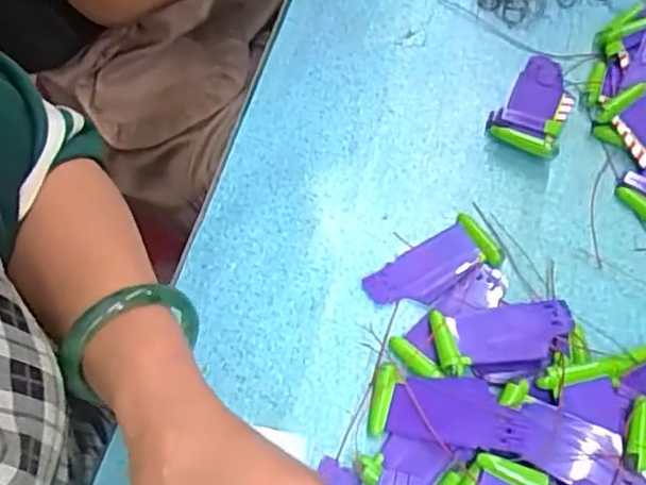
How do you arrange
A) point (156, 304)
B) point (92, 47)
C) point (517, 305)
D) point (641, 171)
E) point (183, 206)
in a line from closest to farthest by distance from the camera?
point (156, 304), point (517, 305), point (641, 171), point (92, 47), point (183, 206)

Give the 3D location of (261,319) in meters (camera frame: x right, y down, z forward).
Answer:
(-0.039, 0.049, 0.429)

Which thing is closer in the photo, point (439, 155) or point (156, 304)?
point (156, 304)

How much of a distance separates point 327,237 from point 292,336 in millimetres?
73

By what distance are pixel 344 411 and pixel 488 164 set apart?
21.2 centimetres

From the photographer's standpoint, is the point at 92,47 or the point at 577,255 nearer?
the point at 577,255

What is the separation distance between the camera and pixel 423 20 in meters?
0.56

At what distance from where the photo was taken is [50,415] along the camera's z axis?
0.30m

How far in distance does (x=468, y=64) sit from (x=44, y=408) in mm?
399

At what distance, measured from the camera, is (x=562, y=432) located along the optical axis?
1.219 ft

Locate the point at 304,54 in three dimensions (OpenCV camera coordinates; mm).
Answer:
(-15, -149, 534)

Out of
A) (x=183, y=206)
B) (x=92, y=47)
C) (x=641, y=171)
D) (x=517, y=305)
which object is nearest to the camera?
(x=517, y=305)

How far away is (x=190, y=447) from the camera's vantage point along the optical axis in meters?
0.28

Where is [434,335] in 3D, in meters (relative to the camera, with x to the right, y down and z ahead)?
(0.068, 0.057, 0.412)

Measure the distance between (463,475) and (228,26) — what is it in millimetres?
555

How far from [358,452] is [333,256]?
0.419 feet

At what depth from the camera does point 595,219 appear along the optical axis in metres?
0.47

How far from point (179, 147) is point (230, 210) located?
1.031 feet

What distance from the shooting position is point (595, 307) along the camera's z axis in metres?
0.44

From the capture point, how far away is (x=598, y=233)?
18.19 inches

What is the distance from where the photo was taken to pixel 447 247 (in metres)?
0.45

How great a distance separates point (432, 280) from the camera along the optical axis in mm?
438
